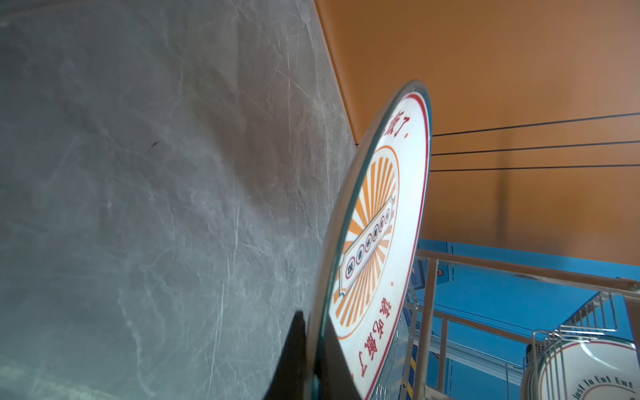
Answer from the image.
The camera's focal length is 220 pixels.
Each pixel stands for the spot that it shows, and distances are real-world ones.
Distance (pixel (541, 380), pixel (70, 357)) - 52.0 centimeters
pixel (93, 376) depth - 14.1 centimeters
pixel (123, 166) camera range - 14.9 centimeters
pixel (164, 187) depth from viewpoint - 16.9 centimeters
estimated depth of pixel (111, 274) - 14.6 centimeters
